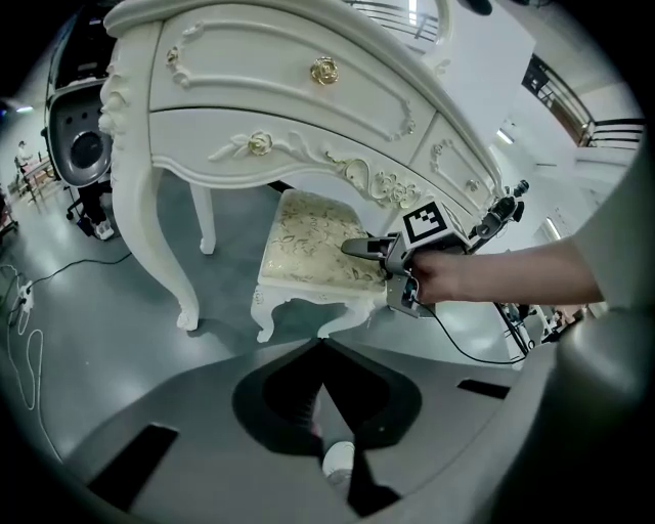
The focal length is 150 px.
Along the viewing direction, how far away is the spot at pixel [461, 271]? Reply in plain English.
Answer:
The spot at pixel [461, 271] lies at roughly 157 mm from the camera.
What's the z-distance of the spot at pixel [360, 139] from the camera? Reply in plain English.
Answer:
The z-distance from the camera to the spot at pixel [360, 139] is 186 mm.
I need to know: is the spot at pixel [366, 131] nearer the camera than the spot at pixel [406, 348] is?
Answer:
yes
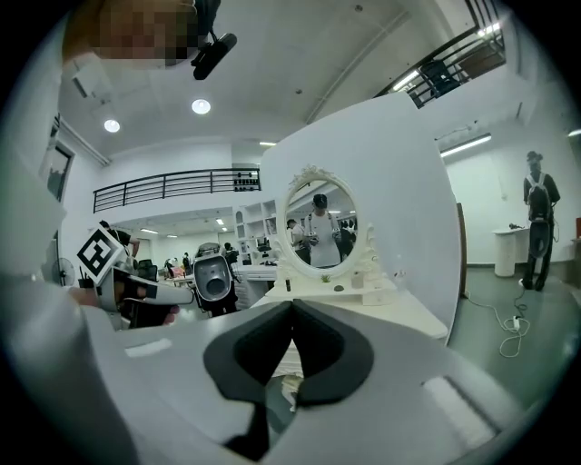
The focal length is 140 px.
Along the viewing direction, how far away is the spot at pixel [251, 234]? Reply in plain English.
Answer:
The spot at pixel [251, 234] lies at roughly 2509 mm from the camera.
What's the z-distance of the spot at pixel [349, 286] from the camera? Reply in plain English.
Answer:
The z-distance from the camera to the spot at pixel [349, 286] is 691 mm.
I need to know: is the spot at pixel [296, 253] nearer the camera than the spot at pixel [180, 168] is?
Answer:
yes
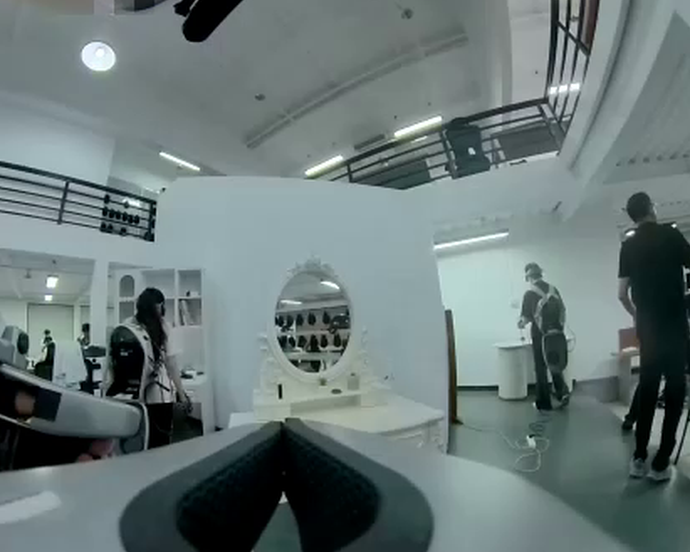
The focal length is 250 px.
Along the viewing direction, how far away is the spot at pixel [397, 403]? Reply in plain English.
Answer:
The spot at pixel [397, 403] lies at roughly 1311 mm from the camera.
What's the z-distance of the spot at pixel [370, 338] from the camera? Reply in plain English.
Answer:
The z-distance from the camera to the spot at pixel [370, 338] is 1487 mm.
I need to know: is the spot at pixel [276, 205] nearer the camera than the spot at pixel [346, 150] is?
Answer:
yes
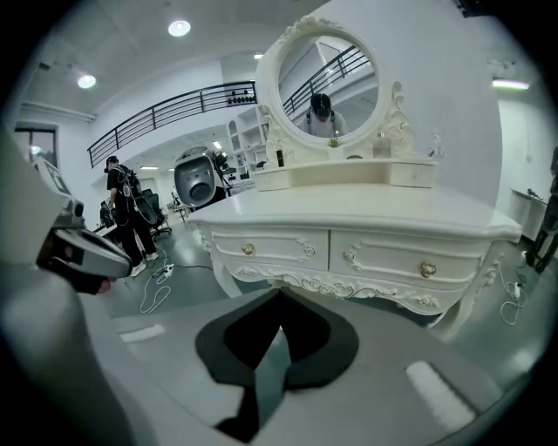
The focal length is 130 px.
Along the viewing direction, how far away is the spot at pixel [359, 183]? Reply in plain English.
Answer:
The spot at pixel [359, 183] lies at roughly 447 mm from the camera.
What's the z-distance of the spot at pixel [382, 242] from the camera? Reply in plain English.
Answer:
The z-distance from the camera to the spot at pixel [382, 242] is 203 mm.
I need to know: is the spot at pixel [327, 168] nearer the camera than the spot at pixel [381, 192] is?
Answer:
no
